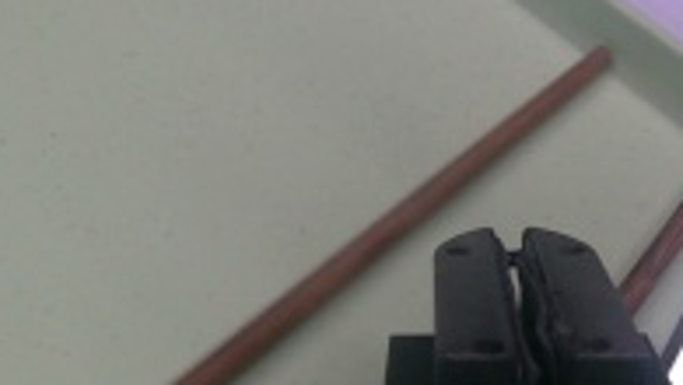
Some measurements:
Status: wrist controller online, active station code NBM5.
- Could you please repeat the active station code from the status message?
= NBM5
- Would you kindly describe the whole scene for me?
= Two slender reddish-brown rods lie on a pale grey-green surface with a raised edge at the upper right. One runs diagonally across the view, and the other is partly hidden at the right. A black two-fingered gripper reaches in from the bottom, and a patch of purple shows in the top right corner.
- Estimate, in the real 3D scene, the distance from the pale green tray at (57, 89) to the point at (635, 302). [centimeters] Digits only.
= 12.3
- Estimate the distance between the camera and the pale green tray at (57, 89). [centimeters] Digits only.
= 16.6
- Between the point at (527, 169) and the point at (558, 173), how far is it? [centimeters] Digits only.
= 0.6
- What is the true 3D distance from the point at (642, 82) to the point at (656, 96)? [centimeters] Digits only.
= 0.4
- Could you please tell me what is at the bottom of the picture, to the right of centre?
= It is a black gripper with two fingers close together.
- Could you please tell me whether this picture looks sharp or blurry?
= Rather blurry.
